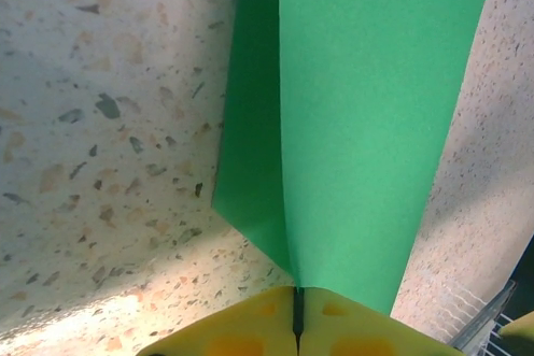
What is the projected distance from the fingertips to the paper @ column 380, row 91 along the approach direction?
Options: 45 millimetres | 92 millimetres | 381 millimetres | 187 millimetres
45 millimetres
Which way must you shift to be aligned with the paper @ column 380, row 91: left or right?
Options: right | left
right
